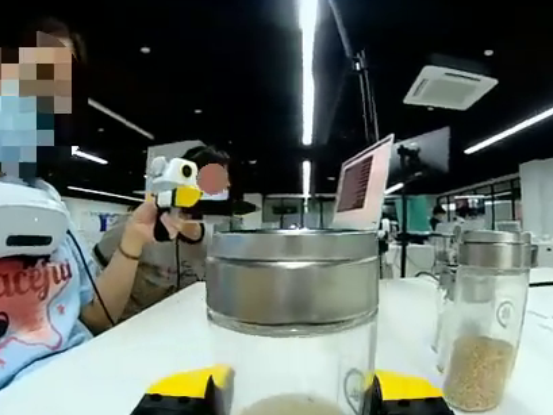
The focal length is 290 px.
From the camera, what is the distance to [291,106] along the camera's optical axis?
3.865 metres

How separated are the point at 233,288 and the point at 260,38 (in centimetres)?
290.1

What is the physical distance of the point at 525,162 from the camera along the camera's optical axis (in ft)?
11.971

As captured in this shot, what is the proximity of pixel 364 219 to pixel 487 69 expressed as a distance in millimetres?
3007

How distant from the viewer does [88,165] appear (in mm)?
4893

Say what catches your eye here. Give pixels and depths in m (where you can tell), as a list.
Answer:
- clear glass seasoning bottle (291, 395)
- brushed metal lid (291, 275): 0.068 m

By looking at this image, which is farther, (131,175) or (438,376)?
(131,175)

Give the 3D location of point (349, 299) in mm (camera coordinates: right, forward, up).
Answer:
(19, 70, -24)

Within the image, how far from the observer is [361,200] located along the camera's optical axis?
29.67 inches

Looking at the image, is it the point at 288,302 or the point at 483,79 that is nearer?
the point at 288,302

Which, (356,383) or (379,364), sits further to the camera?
(379,364)

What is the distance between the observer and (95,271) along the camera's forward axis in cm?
46.6

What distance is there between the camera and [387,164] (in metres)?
0.650

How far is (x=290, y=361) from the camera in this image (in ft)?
0.215

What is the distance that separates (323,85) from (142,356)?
3.551 m

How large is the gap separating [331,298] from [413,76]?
11.278 feet

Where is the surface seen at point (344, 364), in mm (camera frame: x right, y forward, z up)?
(18, 68, -43)

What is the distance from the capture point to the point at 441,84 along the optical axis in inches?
101.33
